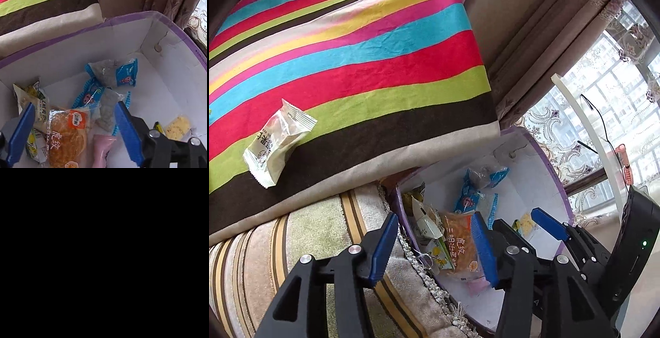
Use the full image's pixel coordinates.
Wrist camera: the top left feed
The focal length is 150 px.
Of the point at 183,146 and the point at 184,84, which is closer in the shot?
the point at 183,146

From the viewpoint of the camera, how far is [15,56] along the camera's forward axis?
6.73 inches

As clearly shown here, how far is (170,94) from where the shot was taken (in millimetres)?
298

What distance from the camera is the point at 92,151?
0.223 meters

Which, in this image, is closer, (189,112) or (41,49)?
(41,49)

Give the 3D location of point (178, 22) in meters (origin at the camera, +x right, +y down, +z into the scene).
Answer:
(0.379, -0.279, 0.627)

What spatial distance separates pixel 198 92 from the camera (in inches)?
9.21

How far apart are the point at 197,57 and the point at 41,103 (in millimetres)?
260

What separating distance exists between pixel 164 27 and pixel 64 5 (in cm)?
17.9

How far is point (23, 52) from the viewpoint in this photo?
17.5cm

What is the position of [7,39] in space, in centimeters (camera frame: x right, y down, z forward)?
(-11.7, -5.3, 15.1)

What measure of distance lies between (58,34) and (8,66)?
0.280ft

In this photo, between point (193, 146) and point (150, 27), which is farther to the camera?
point (150, 27)

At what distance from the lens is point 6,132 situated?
0.072 metres

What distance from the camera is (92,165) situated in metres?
0.207

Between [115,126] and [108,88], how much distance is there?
0.066m

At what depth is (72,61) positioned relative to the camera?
250mm

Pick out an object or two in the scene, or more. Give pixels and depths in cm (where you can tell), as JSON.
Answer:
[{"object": "orange pastry packet", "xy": [67, 141], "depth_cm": 19.2}, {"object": "purple-rimmed white box", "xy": [205, 67]}]
